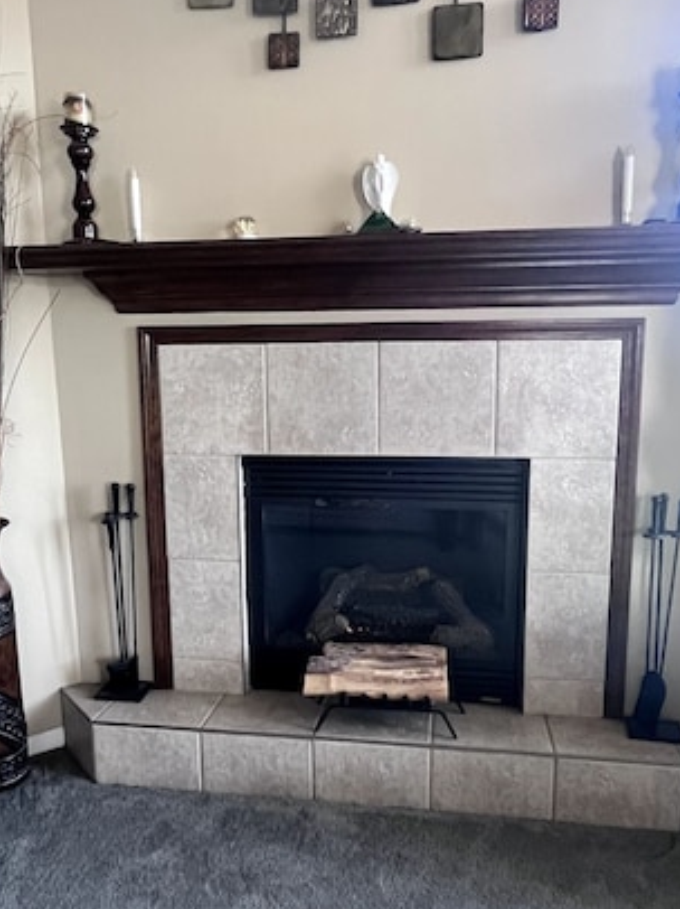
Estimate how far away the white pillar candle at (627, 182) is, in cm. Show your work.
Edges: (626, 148), (626, 225)
Actual size ≈ 20.2 cm
Size in pixels = 225 − 148 = 77 px
Focal length ≈ 810 px
Distance from the camera = focal length × actual size / size in pixels = 810 × 20.2 / 77 = 212.5 cm
